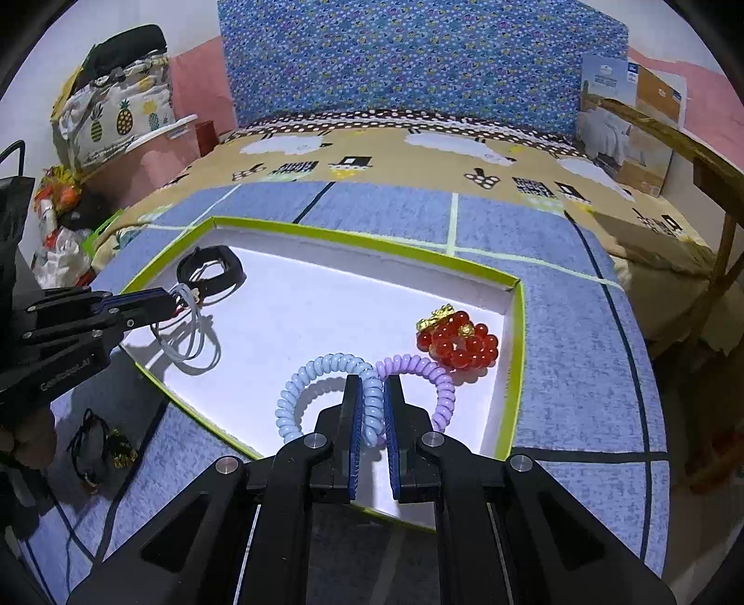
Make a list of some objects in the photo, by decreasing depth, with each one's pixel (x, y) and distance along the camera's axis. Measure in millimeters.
white shallow box: [305, 294]; 204 mm
red bead bracelet: [449, 337]; 153 mm
purple spiral hair tie: [436, 374]; 147 mm

